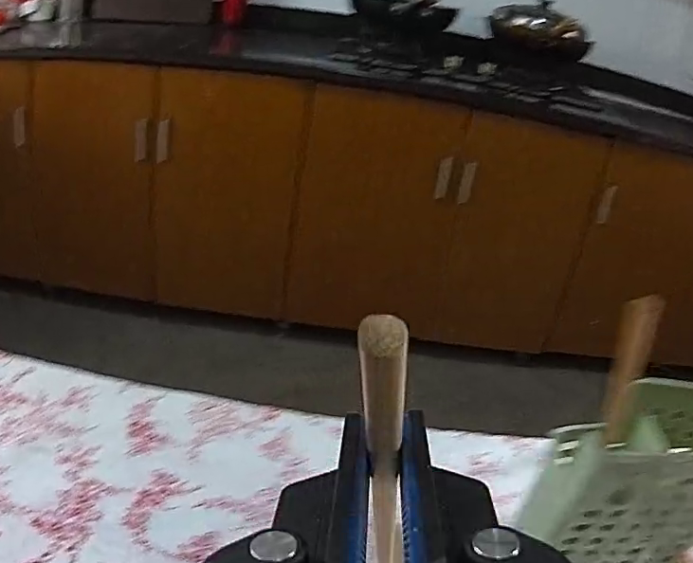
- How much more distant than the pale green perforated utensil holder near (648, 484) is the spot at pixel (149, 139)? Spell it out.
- One hundred nine centimetres
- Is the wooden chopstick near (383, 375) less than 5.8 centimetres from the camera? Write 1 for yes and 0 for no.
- 0
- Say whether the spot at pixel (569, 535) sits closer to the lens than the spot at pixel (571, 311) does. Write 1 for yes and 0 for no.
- 1
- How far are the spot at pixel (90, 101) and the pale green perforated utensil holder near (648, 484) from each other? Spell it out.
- One hundred forty-three centimetres
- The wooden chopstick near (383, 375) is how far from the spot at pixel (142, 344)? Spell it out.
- One hundred fifty-two centimetres
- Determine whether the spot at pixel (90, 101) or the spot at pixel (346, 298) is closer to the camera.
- The spot at pixel (90, 101)
